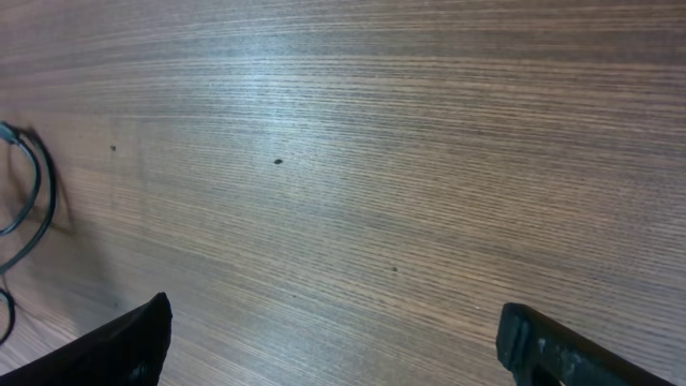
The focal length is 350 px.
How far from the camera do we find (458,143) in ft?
0.614

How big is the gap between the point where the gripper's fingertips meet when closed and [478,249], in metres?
0.120

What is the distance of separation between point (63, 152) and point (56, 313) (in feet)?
0.585

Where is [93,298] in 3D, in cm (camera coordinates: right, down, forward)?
(-24.5, 10.6, 34.3)

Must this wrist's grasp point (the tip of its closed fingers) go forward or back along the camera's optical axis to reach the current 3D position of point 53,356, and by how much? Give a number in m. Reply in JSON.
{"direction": "back", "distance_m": 0.033}

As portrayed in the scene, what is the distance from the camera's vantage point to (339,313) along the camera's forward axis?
228 millimetres

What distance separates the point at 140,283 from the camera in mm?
309

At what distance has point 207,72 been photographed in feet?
0.837

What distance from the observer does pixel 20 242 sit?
1.286 ft

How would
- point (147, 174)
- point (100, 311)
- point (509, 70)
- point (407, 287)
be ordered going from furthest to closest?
1. point (100, 311)
2. point (147, 174)
3. point (407, 287)
4. point (509, 70)

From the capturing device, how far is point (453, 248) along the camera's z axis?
19.3 cm

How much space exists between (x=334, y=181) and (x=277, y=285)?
0.088m

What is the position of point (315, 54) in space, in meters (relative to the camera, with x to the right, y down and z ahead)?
(-0.015, -0.086, 0.218)

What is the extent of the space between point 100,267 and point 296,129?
0.840ft

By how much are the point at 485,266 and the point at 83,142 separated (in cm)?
36.2

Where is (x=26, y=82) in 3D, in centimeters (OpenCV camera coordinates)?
(-32.6, -11.4, 35.8)

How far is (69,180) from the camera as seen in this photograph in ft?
1.121

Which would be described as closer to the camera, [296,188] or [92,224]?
[296,188]

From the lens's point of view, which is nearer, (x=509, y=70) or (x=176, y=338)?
(x=509, y=70)

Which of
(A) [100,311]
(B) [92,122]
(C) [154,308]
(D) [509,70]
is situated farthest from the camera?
(A) [100,311]

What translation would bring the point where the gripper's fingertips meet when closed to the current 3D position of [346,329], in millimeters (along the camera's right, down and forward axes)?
(5, 55, 132)

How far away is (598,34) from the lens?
0.517 feet

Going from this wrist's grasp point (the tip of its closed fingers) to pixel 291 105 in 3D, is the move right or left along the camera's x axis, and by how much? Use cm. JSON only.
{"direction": "left", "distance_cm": 3.2}

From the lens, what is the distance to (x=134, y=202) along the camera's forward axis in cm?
30.3

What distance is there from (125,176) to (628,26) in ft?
1.171

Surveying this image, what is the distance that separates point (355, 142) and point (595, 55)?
12.5cm
